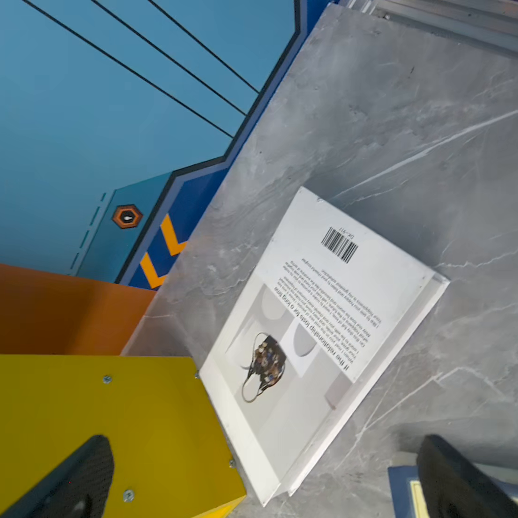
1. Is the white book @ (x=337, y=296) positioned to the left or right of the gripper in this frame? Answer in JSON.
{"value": "right"}
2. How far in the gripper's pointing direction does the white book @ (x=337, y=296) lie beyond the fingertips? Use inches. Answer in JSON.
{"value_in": 7.4}
